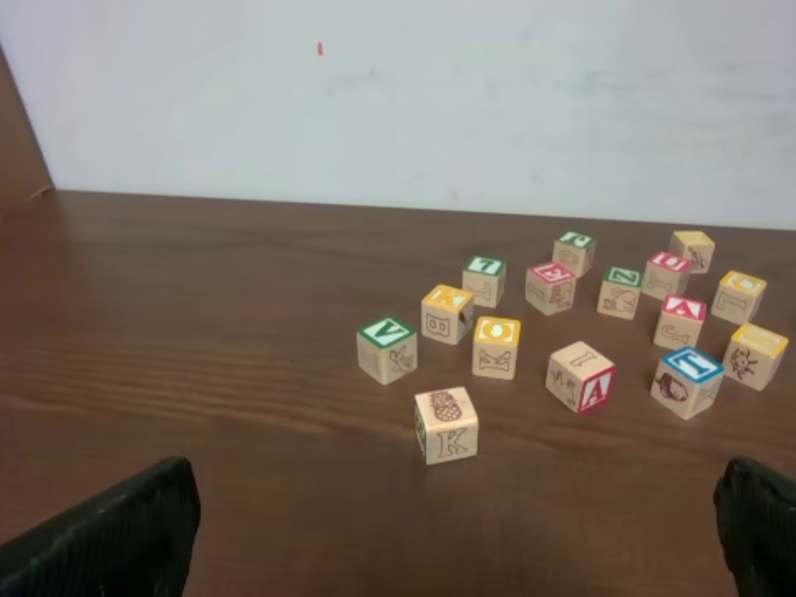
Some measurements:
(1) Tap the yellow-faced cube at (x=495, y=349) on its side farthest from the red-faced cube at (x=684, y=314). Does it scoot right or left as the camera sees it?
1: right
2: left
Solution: 1
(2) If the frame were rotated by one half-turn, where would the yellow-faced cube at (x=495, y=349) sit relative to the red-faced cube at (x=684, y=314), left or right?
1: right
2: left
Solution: 1
